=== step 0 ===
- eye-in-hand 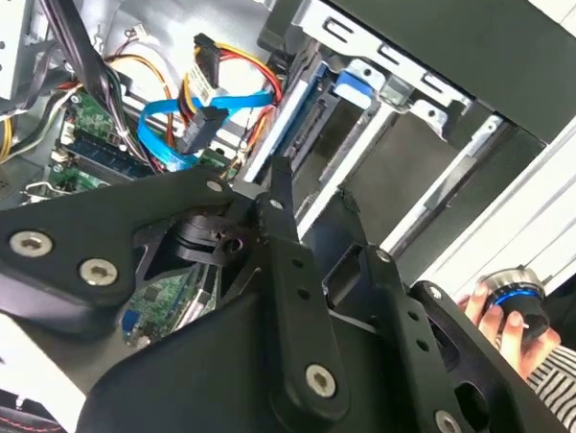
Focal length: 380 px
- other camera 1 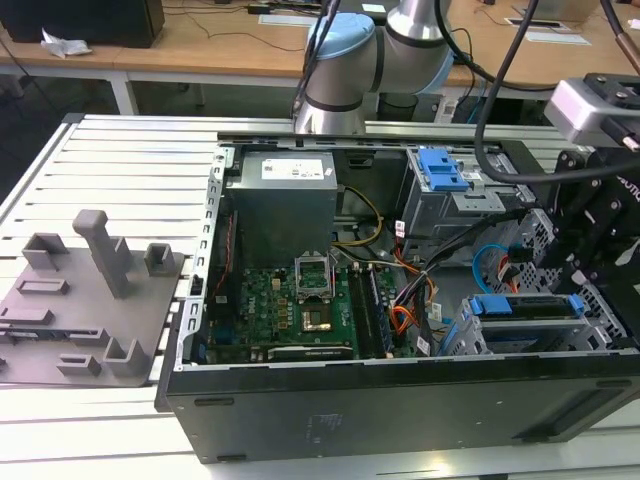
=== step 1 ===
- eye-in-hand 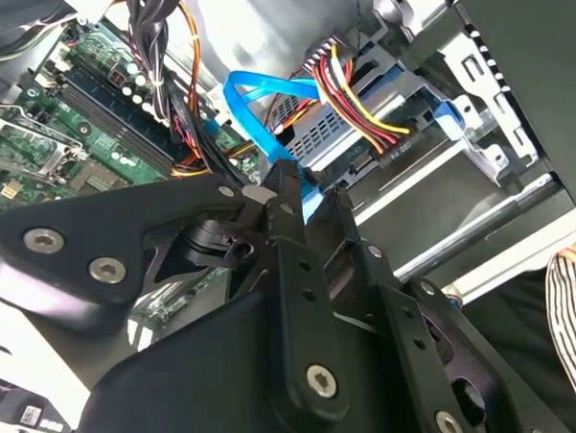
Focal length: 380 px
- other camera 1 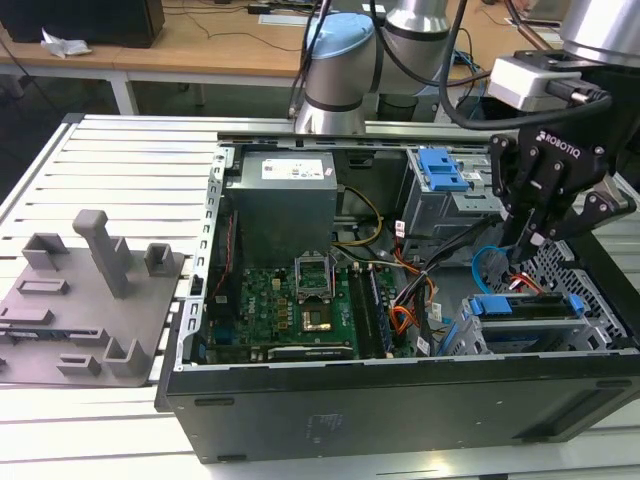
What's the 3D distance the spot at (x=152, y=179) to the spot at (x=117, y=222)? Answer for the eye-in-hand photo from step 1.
28.1cm.

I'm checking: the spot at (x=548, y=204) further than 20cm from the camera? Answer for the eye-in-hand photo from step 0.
Yes.

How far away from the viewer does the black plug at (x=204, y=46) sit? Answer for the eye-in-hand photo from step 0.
18.5cm.

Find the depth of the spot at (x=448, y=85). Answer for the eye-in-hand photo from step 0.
15.7cm.

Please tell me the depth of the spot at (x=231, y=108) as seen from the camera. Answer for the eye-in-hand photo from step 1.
16.6cm.

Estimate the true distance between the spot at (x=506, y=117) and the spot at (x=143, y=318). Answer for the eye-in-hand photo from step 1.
42.3cm.

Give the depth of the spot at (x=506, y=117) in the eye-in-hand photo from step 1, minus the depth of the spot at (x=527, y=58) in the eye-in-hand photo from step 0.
2.3cm.

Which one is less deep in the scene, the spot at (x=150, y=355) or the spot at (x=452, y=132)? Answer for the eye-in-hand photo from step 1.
The spot at (x=150, y=355).

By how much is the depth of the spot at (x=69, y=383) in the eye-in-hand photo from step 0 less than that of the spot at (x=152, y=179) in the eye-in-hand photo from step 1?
28.6cm.

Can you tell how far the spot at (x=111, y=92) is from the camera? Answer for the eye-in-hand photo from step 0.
24.2cm.

